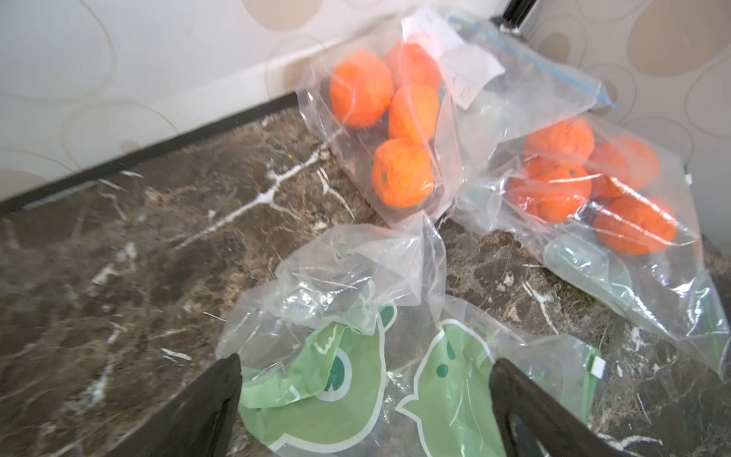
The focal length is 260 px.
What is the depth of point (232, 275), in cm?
25.5
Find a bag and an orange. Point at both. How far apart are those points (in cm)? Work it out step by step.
Bag: pixel (587, 191), depth ≈ 26.9 cm
Orange: pixel (361, 84), depth ≈ 26.5 cm
Gap in the image plane ≈ 25.9 cm
Depth gap = 26.9 - 26.5 = 0.4 cm
Straight-line distance = √(gap in the image plane² + depth gap²) = √(25.9² + 0.4²) = 25.9 cm
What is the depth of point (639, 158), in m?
0.30
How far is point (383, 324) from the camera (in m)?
0.22
